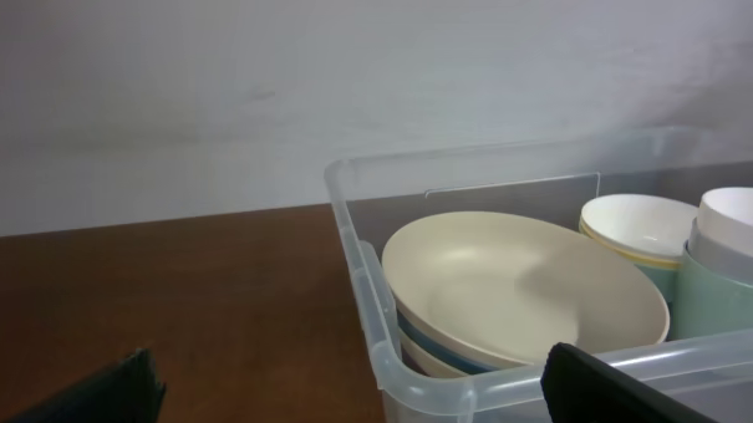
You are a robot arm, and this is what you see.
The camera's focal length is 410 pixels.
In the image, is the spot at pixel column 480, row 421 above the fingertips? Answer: No.
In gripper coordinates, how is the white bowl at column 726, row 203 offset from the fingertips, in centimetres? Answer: Right 25.4 centimetres; down 3.5 centimetres; forward 18.3 centimetres.
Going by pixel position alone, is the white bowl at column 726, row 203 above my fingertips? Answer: Yes.
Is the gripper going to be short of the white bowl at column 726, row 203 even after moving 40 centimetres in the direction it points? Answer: No.
